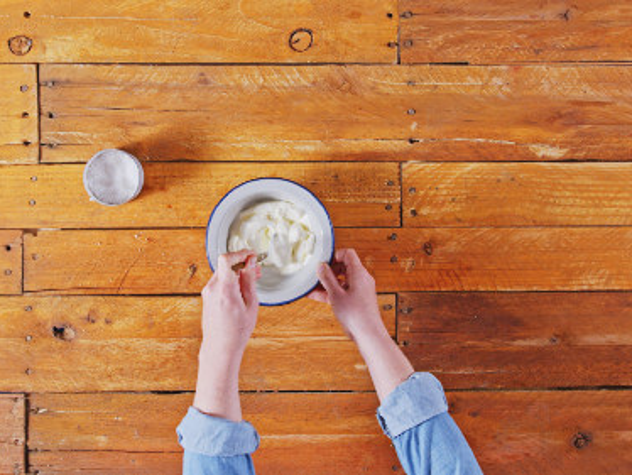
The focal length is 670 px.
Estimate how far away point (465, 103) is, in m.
0.92
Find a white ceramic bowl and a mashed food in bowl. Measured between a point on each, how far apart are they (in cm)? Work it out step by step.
White ceramic bowl: at (261, 195), depth ≈ 82.2 cm
Mashed food in bowl: at (274, 235), depth ≈ 82.0 cm
Offset in the image plane ≈ 5.3 cm
Depth offset = 82.2 - 82.0 = 0.2 cm
Distance = sqrt(offset in the image plane^2 + depth offset^2) = sqrt(5.3^2 + 0.2^2) = 5.3 cm
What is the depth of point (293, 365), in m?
0.92
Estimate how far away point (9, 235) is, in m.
0.92
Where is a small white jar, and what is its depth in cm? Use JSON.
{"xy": [114, 178], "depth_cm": 89.9}
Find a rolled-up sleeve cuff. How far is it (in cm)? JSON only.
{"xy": [217, 435], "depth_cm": 77.5}
